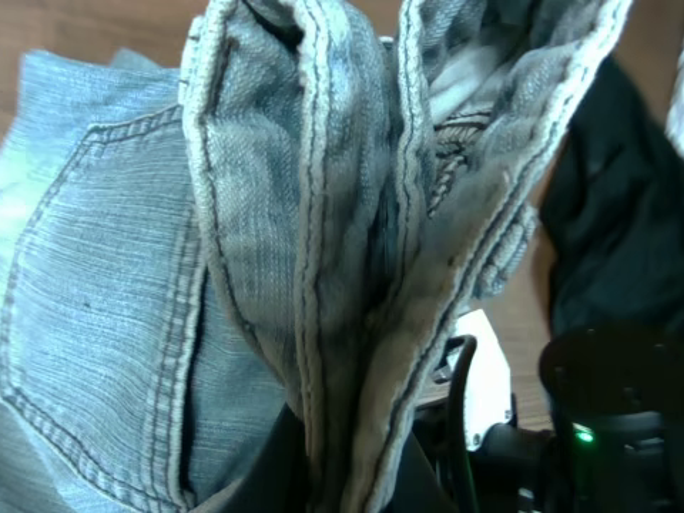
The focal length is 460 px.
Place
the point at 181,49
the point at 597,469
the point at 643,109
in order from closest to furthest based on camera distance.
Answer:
the point at 597,469 < the point at 181,49 < the point at 643,109

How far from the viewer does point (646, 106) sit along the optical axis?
1.687 feet

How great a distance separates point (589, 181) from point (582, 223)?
0.159 ft

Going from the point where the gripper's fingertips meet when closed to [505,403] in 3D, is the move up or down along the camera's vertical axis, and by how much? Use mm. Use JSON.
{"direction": "down", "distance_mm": 60}

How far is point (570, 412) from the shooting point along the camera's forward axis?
0.557 feet

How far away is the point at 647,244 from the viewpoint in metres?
0.473

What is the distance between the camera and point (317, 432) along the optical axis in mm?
77

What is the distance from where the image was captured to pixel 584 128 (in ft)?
1.504

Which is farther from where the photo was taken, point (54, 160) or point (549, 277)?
point (549, 277)

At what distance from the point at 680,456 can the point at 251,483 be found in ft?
0.533

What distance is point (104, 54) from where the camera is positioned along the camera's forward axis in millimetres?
248

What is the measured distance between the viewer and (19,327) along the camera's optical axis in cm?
21.1

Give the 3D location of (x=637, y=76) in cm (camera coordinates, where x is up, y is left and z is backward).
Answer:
(20.9, -34.4, -53.0)

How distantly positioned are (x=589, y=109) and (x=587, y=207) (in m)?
0.101

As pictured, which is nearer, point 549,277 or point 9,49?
point 9,49

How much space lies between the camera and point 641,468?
167mm

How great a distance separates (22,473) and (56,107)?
0.179m

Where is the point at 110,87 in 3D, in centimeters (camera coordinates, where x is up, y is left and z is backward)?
(8.7, 11.9, -23.7)

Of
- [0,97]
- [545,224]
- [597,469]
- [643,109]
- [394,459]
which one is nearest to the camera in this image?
[394,459]

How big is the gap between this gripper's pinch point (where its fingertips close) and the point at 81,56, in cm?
24.4

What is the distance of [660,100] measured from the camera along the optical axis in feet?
1.843

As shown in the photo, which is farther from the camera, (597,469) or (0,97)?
(0,97)

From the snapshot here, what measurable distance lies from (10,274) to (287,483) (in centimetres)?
21.4

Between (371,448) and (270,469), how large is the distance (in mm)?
17

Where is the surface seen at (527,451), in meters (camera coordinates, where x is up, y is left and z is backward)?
(-0.101, -0.096, -0.237)

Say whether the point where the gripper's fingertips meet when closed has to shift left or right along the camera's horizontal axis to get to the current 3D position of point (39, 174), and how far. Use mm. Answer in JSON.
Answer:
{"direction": "left", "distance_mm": 149}

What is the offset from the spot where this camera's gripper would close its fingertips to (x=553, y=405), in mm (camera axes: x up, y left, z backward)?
(-24, -83, -84)
